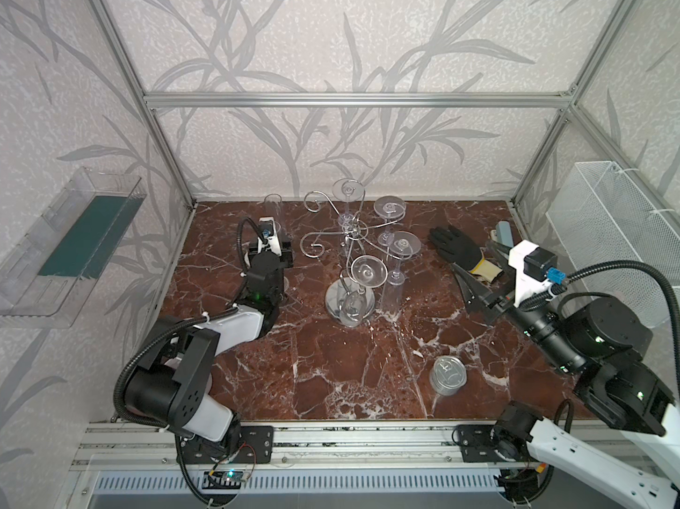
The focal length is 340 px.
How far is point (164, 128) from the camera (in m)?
1.044
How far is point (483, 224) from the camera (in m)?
1.171
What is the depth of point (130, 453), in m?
0.755
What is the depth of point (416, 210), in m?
1.206
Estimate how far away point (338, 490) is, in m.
0.706
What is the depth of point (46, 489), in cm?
65.6
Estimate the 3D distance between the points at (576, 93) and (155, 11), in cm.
110.0
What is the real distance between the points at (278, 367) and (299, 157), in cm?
64.9
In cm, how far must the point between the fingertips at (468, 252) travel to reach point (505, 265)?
6.5
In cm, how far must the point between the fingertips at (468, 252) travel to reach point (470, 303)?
8.3
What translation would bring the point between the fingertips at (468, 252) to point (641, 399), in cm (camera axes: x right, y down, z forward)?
15.4, 16.7, -14.5
